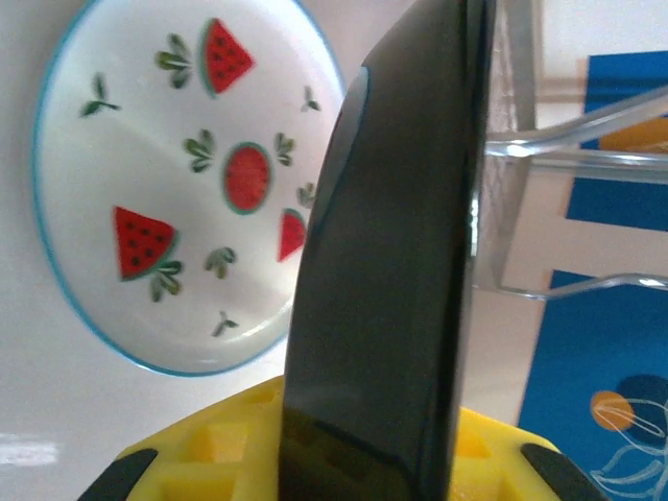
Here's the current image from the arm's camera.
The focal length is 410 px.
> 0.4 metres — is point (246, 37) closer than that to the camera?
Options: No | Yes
Yes
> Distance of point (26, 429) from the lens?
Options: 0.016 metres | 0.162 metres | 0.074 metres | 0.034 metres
0.162 metres
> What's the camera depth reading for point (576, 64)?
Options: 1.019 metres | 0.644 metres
0.644 metres
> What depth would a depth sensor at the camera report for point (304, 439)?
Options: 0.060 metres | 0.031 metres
0.060 metres
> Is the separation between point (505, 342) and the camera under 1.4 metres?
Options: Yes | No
Yes
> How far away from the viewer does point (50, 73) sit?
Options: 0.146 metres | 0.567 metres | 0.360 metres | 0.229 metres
0.146 metres
